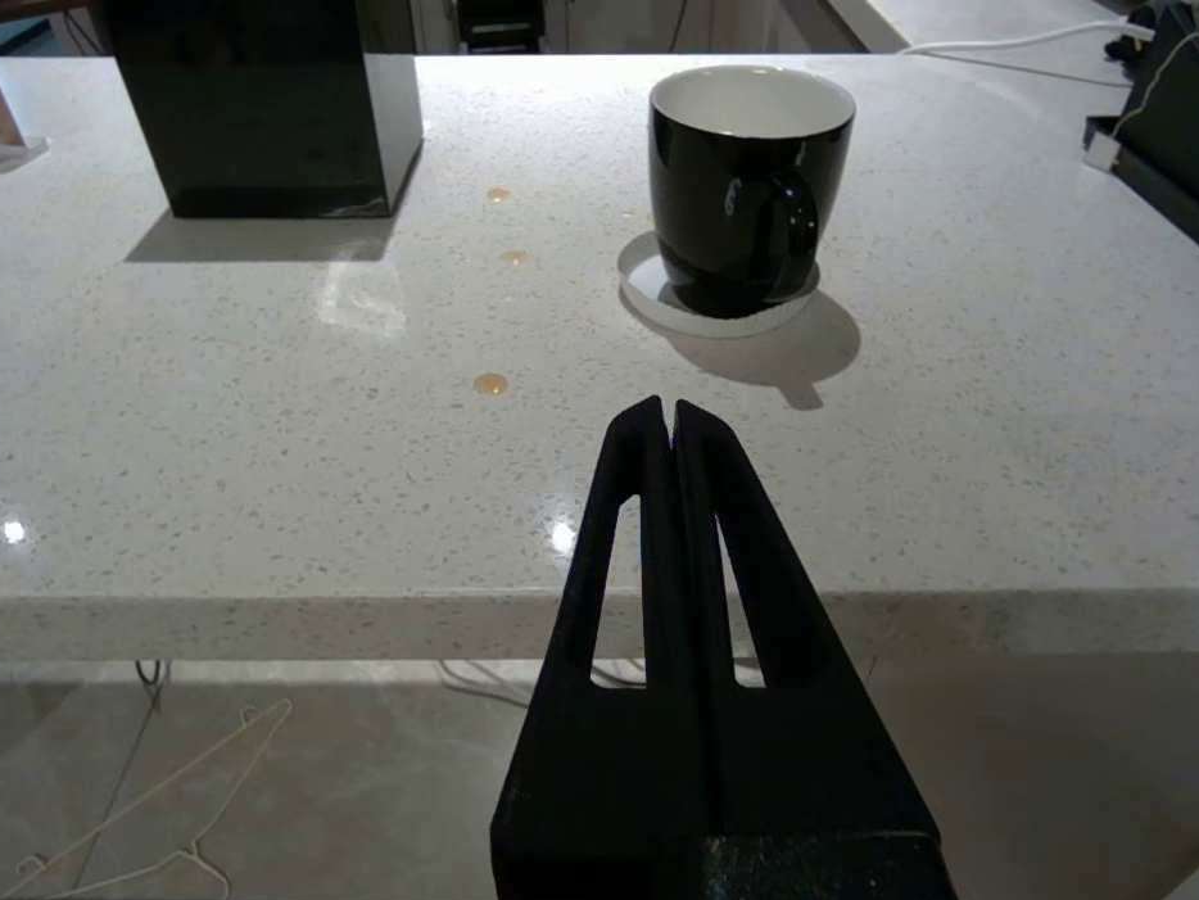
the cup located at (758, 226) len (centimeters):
12
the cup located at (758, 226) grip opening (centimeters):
8
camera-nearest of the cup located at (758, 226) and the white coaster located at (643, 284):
cup
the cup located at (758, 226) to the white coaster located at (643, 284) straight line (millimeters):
83
